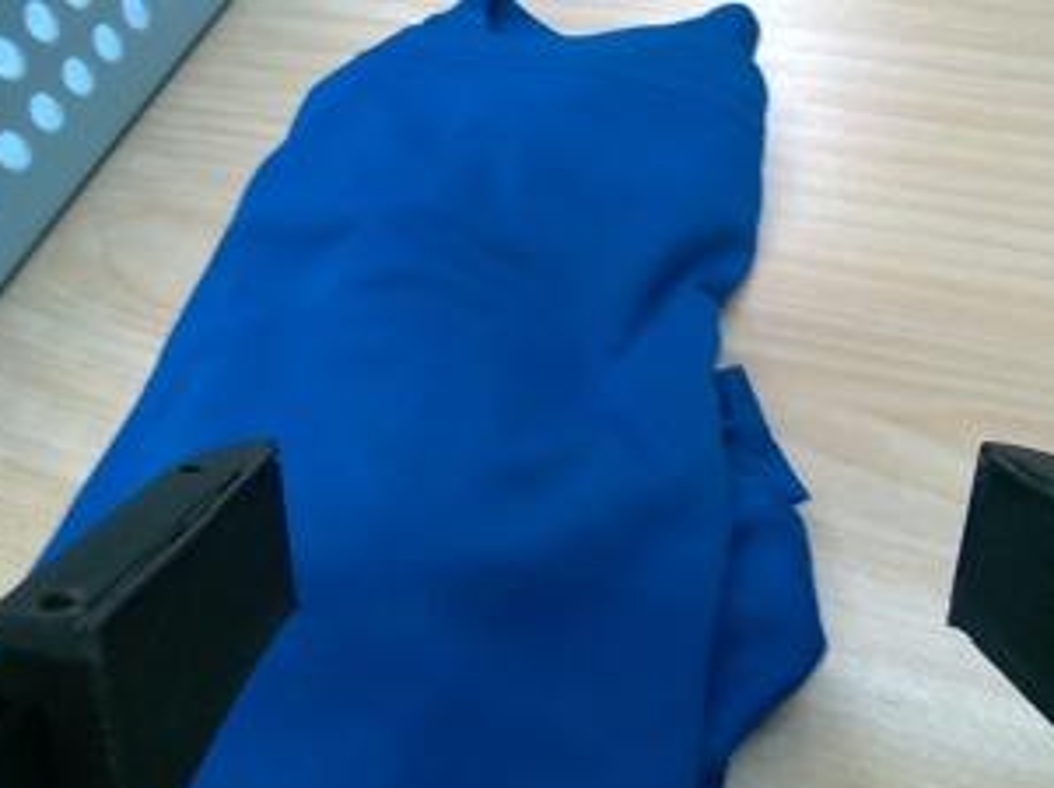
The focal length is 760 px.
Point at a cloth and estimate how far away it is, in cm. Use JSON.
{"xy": [509, 436], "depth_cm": 13.2}
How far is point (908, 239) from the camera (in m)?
0.180
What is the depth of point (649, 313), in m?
0.164
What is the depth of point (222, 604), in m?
0.077
